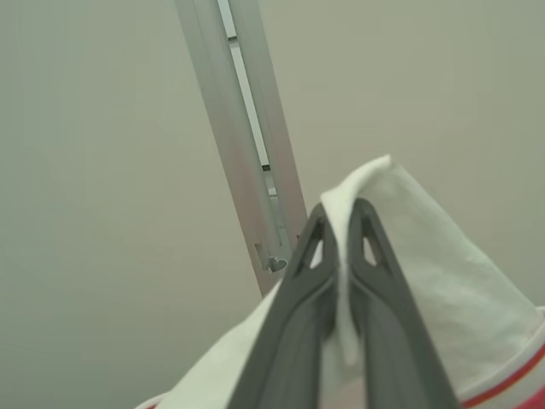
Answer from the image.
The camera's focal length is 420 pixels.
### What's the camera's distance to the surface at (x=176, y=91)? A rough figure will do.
Approx. 41 centimetres

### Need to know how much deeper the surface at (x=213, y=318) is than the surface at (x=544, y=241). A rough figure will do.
Approx. 19 centimetres

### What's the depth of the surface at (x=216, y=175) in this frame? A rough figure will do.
Approx. 45 centimetres

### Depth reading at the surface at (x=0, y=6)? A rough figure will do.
Approx. 40 centimetres

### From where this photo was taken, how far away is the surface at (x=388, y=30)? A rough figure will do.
Approx. 31 centimetres

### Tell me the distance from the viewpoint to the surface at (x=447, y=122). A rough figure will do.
Approx. 33 centimetres

